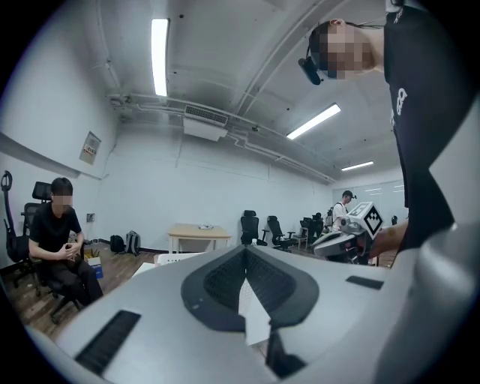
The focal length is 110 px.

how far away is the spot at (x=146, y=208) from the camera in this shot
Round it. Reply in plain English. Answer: In camera coordinates, the spot at (x=146, y=208) has a depth of 205 cm.
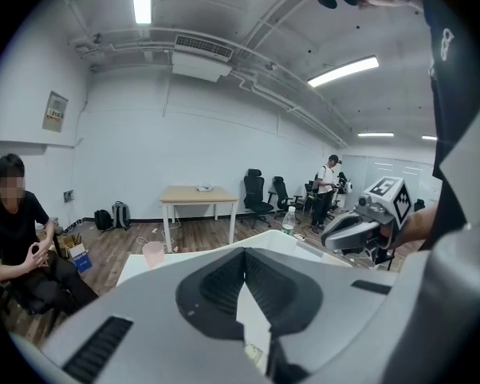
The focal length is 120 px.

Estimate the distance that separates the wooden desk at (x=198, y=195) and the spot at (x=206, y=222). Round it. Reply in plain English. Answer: Straight-line distance, the wooden desk at (x=198, y=195) to the spot at (x=206, y=222): 102 cm.
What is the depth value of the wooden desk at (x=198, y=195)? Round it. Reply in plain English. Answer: The camera is separated from the wooden desk at (x=198, y=195) by 165 cm.
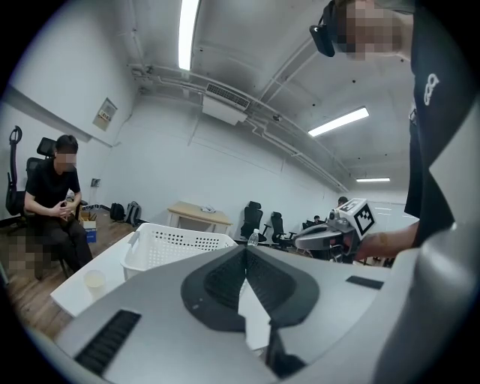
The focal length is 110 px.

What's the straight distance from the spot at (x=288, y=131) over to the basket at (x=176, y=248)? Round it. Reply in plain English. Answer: Taking depth into account, the spot at (x=288, y=131) and the basket at (x=176, y=248) are 331 cm apart.
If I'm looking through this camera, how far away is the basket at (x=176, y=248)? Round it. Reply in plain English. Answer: From the lens, the basket at (x=176, y=248) is about 39 cm away.
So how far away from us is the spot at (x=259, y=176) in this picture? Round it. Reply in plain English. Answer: In camera coordinates, the spot at (x=259, y=176) has a depth of 305 cm.
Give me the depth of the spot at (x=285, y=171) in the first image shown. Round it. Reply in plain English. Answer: The spot at (x=285, y=171) in the first image shown has a depth from the camera of 387 cm.
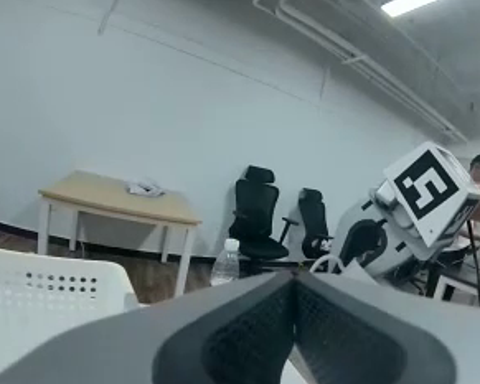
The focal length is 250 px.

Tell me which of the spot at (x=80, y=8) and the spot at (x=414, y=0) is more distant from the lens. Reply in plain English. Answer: Between the spot at (x=414, y=0) and the spot at (x=80, y=8), the one that lies farther from the camera is the spot at (x=80, y=8).
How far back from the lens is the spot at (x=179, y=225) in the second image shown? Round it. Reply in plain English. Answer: The camera is separated from the spot at (x=179, y=225) in the second image shown by 213 cm.
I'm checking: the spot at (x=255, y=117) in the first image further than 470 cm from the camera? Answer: No
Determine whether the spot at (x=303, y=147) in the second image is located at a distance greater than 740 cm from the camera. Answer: No
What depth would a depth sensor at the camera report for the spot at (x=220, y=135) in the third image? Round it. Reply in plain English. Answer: From the look of it, the spot at (x=220, y=135) in the third image is 264 cm from the camera.
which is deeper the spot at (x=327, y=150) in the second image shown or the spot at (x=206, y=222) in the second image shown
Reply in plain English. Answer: Measured from the camera, the farther of the spot at (x=327, y=150) in the second image shown and the spot at (x=206, y=222) in the second image shown is the spot at (x=327, y=150) in the second image shown.
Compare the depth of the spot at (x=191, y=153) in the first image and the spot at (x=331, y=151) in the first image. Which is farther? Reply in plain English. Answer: Looking at the spot at (x=191, y=153) in the first image and the spot at (x=331, y=151) in the first image, the one further back is the spot at (x=331, y=151) in the first image.
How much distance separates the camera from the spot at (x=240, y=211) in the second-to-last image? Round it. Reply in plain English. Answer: Measured from the camera, the spot at (x=240, y=211) in the second-to-last image is 288 cm away.
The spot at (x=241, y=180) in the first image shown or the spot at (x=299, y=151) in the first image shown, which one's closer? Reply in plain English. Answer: Of the spot at (x=299, y=151) in the first image shown and the spot at (x=241, y=180) in the first image shown, the lower depth value goes to the spot at (x=241, y=180) in the first image shown.
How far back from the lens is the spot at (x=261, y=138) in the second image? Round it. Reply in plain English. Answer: From the lens, the spot at (x=261, y=138) in the second image is about 275 cm away.
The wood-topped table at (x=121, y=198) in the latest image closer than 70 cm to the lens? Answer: No
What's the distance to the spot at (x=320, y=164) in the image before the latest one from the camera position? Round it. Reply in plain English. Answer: The z-distance from the camera to the spot at (x=320, y=164) in the image before the latest one is 365 cm.
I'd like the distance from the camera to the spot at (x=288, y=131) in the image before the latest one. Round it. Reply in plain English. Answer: The spot at (x=288, y=131) in the image before the latest one is at a depth of 271 cm.
